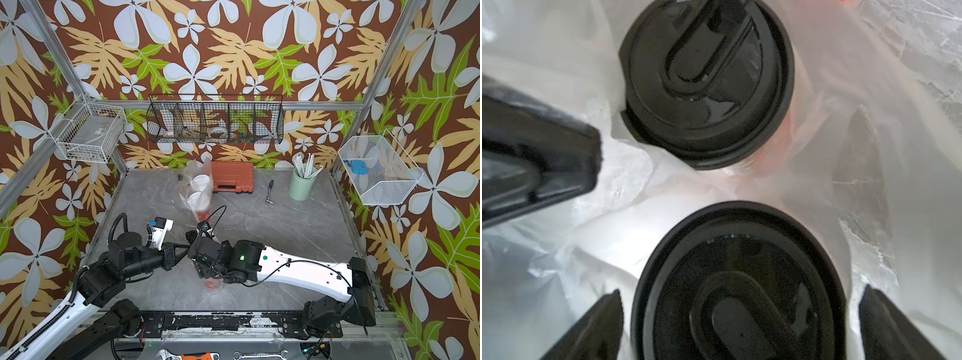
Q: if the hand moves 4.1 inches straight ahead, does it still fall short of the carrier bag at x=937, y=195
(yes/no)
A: Yes.
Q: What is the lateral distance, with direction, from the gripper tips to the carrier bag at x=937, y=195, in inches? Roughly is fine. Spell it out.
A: Right by seven inches.
